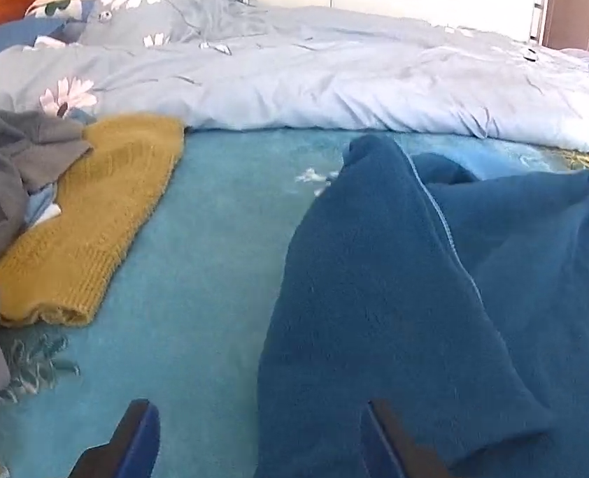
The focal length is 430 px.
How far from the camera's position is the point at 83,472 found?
0.073 metres

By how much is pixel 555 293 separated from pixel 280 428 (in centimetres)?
26.6

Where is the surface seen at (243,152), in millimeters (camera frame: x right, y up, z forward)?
(-64, 112, 545)

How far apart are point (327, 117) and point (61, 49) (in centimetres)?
49.2

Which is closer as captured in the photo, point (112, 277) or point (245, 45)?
point (112, 277)

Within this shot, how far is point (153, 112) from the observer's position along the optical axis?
0.578 metres

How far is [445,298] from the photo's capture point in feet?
0.866

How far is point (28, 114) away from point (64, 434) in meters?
0.385

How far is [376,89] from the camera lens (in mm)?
601

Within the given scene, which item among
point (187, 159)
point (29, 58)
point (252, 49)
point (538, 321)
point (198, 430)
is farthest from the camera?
point (252, 49)

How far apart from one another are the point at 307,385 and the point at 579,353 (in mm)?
216

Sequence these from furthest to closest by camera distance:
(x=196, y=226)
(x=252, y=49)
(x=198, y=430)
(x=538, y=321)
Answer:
(x=252, y=49)
(x=196, y=226)
(x=538, y=321)
(x=198, y=430)

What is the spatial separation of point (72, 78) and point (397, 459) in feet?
2.427

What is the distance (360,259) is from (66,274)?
232 millimetres

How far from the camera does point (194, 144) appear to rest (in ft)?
1.861

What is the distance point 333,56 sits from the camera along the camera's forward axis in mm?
750

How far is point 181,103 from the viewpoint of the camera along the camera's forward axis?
22.86 inches

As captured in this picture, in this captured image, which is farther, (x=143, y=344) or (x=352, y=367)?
(x=143, y=344)

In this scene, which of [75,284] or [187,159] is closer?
[75,284]

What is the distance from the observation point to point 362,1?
1652 millimetres

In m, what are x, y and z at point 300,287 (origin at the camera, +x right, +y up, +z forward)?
(0.004, -0.032, 0.283)

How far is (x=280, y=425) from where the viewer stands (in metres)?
0.204

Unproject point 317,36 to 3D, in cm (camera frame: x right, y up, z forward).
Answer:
(6.8, 53.4, 104.3)
